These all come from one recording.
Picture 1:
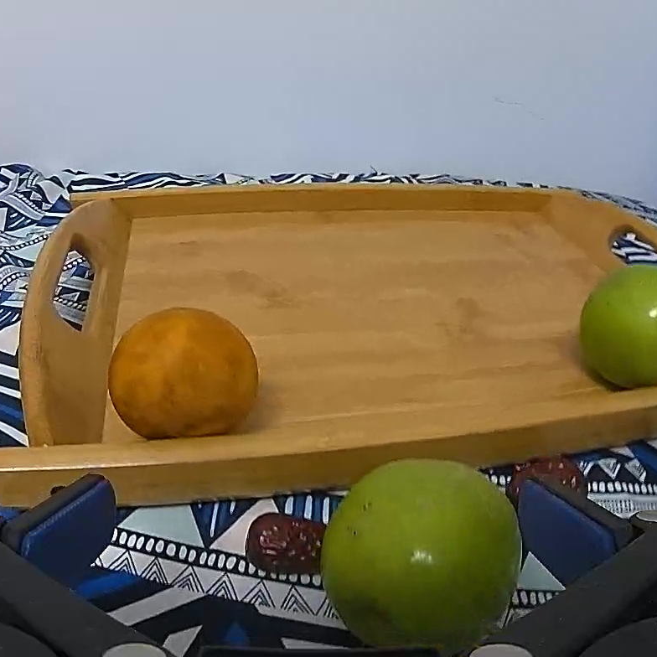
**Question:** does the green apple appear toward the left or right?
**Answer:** Right.

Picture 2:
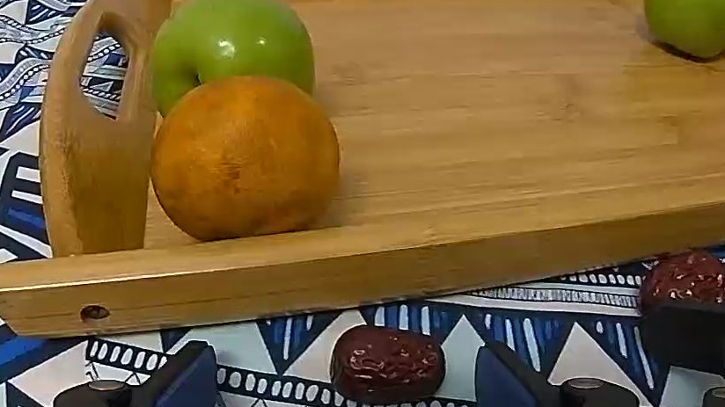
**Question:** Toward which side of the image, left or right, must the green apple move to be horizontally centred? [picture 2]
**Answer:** Right.

